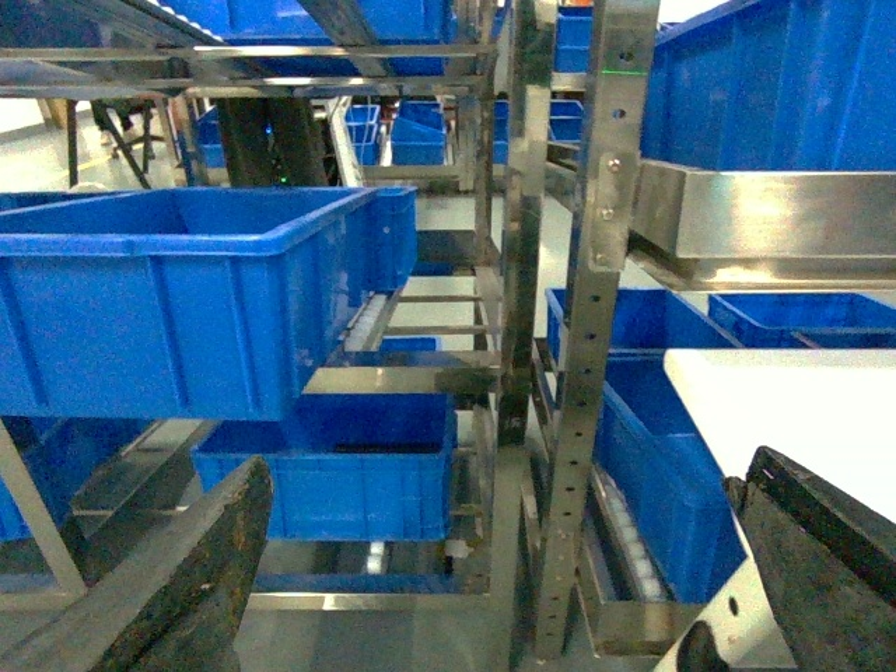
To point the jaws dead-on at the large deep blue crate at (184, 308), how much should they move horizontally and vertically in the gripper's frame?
238 millimetres left / 141 millimetres down
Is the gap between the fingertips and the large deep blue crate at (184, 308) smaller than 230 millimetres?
nope
